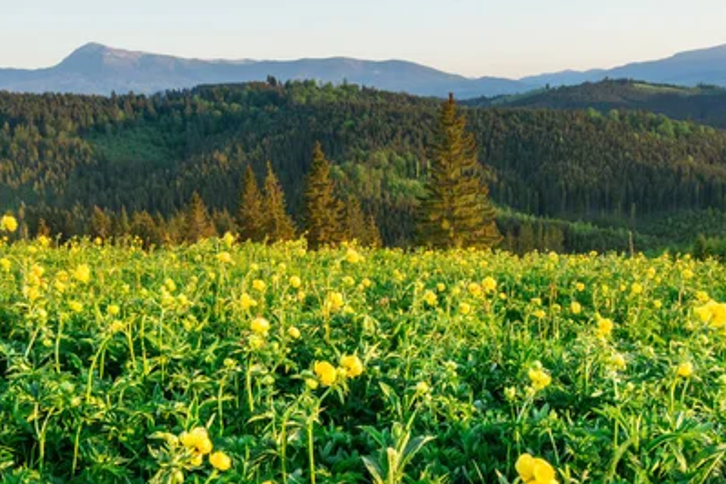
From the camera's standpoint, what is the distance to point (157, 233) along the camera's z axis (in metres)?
75.3

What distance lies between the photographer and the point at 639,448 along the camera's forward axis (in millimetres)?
2441

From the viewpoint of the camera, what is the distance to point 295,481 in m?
2.39

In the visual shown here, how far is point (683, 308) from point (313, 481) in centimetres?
405

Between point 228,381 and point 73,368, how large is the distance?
85 centimetres

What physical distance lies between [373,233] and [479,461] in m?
60.3

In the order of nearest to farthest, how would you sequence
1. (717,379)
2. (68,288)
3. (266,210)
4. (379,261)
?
(717,379)
(68,288)
(379,261)
(266,210)

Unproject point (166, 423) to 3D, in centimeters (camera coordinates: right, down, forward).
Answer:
(-84, 79, 288)

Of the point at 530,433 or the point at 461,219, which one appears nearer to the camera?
the point at 530,433

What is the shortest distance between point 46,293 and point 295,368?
1.86 metres

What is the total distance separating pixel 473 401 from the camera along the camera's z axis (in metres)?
3.09

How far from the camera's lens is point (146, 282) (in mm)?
5614

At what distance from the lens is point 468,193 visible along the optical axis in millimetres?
47791

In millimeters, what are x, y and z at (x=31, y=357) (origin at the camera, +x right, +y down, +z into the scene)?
(-1646, 585, 3418)

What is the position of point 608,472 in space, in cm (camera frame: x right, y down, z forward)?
(89, 83, 226)

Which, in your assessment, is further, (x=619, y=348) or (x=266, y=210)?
(x=266, y=210)

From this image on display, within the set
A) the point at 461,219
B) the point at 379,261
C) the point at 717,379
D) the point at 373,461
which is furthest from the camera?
the point at 461,219

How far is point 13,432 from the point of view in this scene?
2.72 metres

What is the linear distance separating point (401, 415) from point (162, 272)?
346 cm

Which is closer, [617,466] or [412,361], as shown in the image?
[617,466]

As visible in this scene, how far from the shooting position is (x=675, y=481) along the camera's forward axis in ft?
7.56

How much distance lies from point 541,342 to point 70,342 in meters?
2.61

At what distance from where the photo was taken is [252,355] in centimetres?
335
